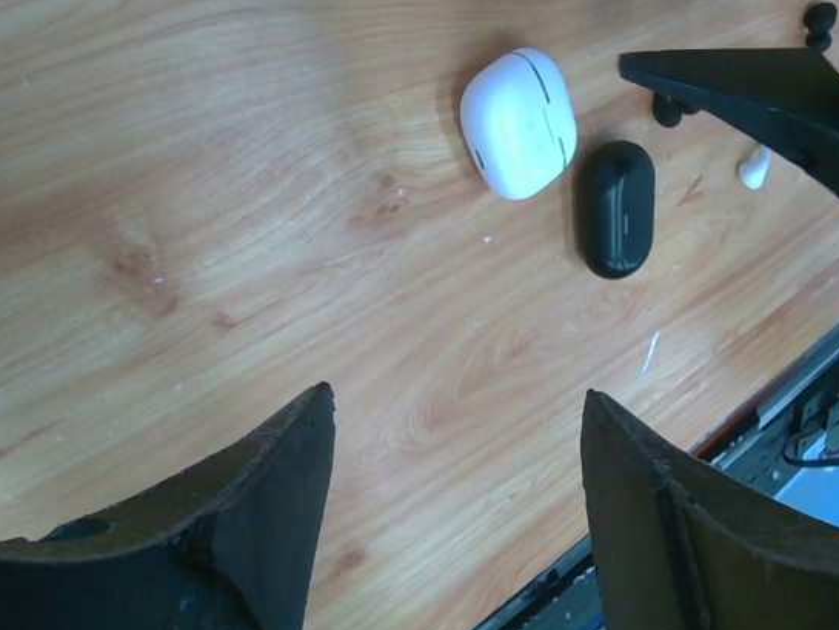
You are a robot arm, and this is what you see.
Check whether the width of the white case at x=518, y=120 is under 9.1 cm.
yes
